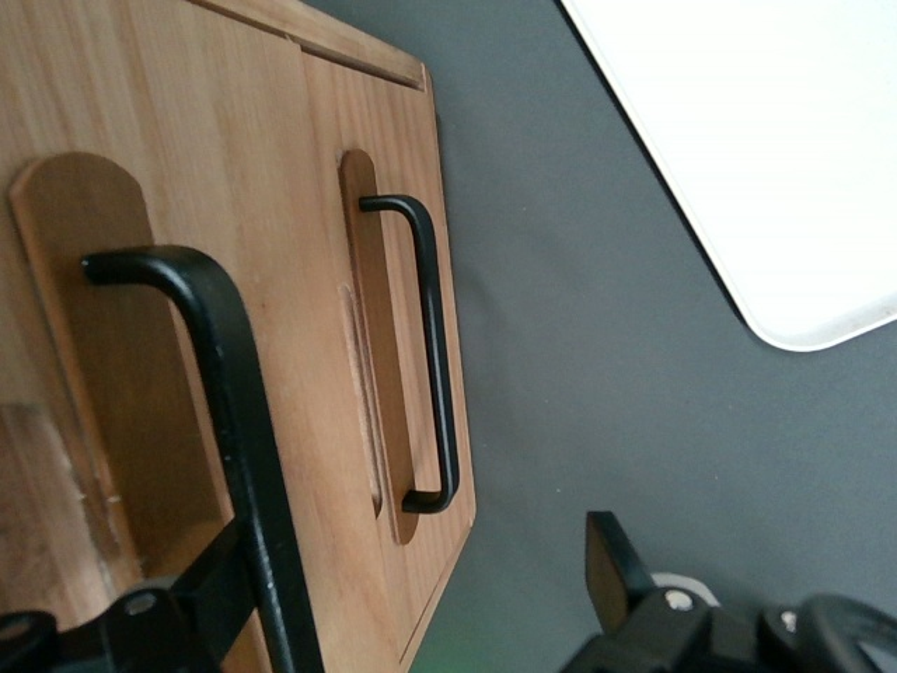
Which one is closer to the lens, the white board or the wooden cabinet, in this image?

The wooden cabinet.

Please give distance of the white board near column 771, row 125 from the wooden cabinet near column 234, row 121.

About 288 mm.

